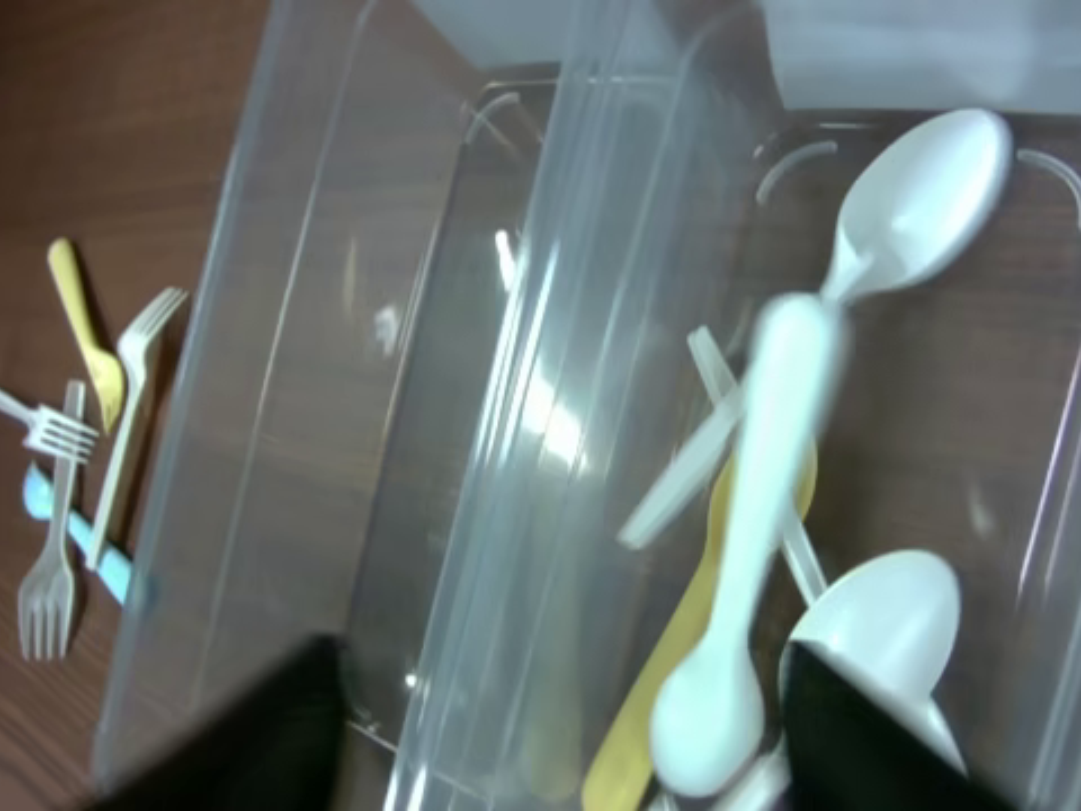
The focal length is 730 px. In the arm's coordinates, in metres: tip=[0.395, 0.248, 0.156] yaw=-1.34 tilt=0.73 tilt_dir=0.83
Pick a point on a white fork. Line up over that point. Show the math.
White fork: pixel (140, 339)
Spot straight below the gripper: (785, 581)
Gap right in the picture ~ -0.342 m
Gap up in the picture ~ 0.115 m
Picture right, in the arm's axes = (cos(yaw), sin(yaw)) = (cos(-1.34), sin(-1.34)) = (0.229, -0.973)
Picture up, in the arm's axes = (-sin(yaw), cos(yaw)) = (0.973, 0.229)
Move = gap right * picture right + gap up * picture up = -0.342 * (0.229, -0.973) + 0.115 * (0.973, 0.229) = (0.034, 0.359) m
New position = tip + move = (0.395, 0.248) + (0.034, 0.359) = (0.429, 0.607) m
Length of the move = sqrt(0.034**2 + 0.359**2) = 0.361 m
Already lined up (within 0.02 m)? 0.361 >= 0.02, so no
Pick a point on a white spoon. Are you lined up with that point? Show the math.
White spoon: pixel (919, 201)
Spot straight below the gripper: (785, 581)
Gap right in the picture ~ 0.047 m
Gap up in the picture ~ 0.111 m
Picture right, in the arm's axes = (cos(yaw), sin(yaw)) = (cos(-1.34), sin(-1.34)) = (0.229, -0.973)
Picture up, in the arm's axes = (-sin(yaw), cos(yaw)) = (0.973, 0.229)
Move = gap right * picture right + gap up * picture up = 0.047 * (0.229, -0.973) + 0.111 * (0.973, 0.229) = (0.119, -0.020) m
New position = tip + move = (0.395, 0.248) + (0.119, -0.020) = (0.514, 0.228) m
Length of the move = sqrt(0.119**2 + (-0.020)**2) = 0.121 m
Lined up (within 0.02 m)? 0.121 >= 0.02, so no
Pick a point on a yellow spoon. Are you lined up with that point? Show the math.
Yellow spoon: pixel (109, 384)
Spot straight below the gripper: (785, 581)
Gap right in the picture ~ -0.383 m
Gap up in the picture ~ 0.094 m
Picture right, in the arm's axes = (cos(yaw), sin(yaw)) = (cos(-1.34), sin(-1.34)) = (0.229, -0.973)
Picture up, in the arm's axes = (-sin(yaw), cos(yaw)) = (0.973, 0.229)
Move = gap right * picture right + gap up * picture up = -0.383 * (0.229, -0.973) + 0.094 * (0.973, 0.229) = (0.004, 0.394) m
New position = tip + move = (0.395, 0.248) + (0.004, 0.394) = (0.399, 0.642) m
Length of the move = sqrt(0.004**2 + 0.394**2) = 0.394 m
Lined up (within 0.02 m)? 0.394 >= 0.02, so no
